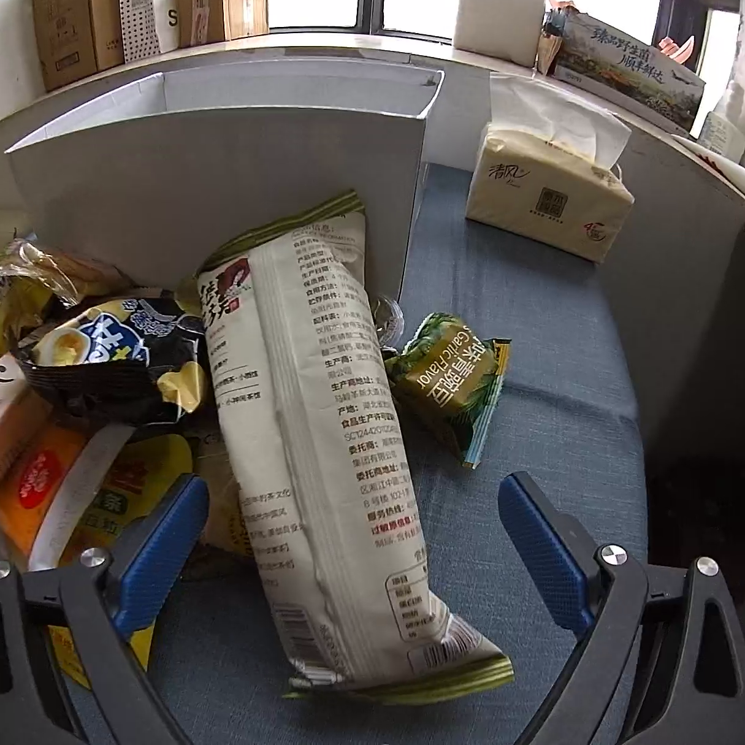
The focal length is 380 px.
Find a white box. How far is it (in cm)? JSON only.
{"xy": [235, 194], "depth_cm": 16.5}
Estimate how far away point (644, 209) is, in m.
0.315
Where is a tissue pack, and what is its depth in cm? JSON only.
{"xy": [547, 200], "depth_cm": 25.1}
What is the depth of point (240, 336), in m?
0.118
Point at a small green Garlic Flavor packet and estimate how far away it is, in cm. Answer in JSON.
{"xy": [449, 384], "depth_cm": 15.7}
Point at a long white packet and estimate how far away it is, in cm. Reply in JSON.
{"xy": [308, 414], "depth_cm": 10.4}
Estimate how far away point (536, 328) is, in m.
0.221
